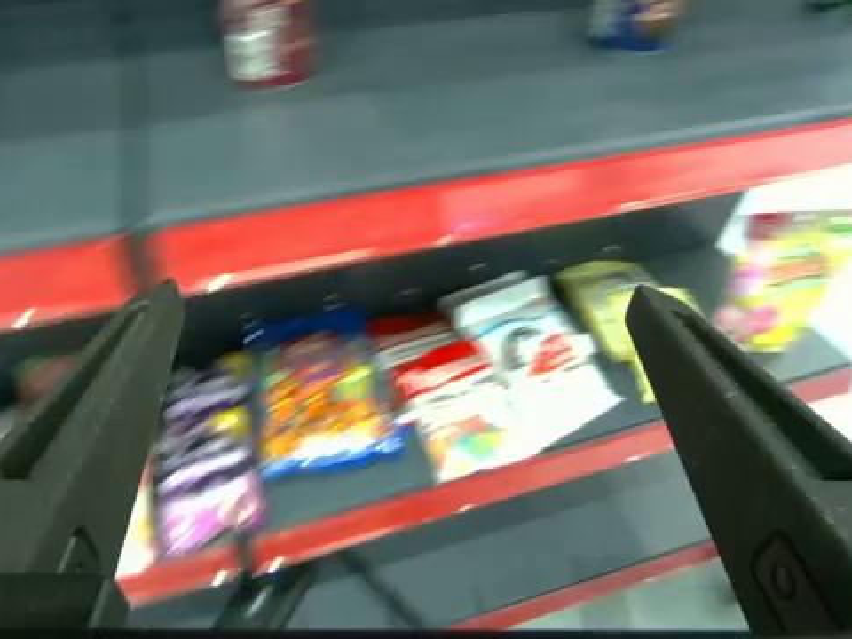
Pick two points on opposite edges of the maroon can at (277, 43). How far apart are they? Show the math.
Real span ≈ 7.4 cm
Opposite edges: (224, 43), (311, 43)
Apparent span = 311 - 224 = 87 px
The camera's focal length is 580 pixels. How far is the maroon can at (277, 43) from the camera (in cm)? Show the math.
Depth = focal length · real span / apparent span = 580 · 7.4 / 87 = 49.3 cm
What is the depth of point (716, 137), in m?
0.419
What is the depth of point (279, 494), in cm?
67.1
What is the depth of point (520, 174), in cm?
39.5
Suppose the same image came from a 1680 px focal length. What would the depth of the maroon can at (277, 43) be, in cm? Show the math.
Depth = focal length · real span / apparent span = 1680 · 7.4 / 87 = 142.9 cm
